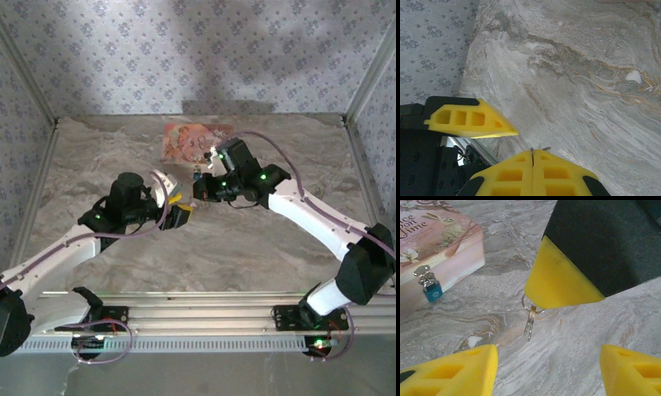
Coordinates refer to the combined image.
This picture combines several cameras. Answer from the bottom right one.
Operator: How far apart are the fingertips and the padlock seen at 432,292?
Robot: approx. 261 millimetres
